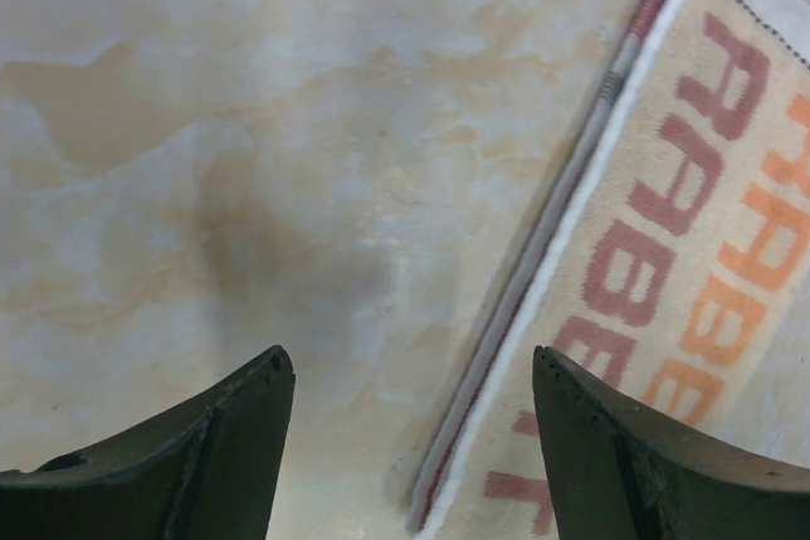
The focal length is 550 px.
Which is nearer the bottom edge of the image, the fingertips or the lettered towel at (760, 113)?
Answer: the fingertips
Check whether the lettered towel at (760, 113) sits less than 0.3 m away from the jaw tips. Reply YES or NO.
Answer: YES
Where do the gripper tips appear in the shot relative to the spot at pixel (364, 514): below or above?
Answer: above
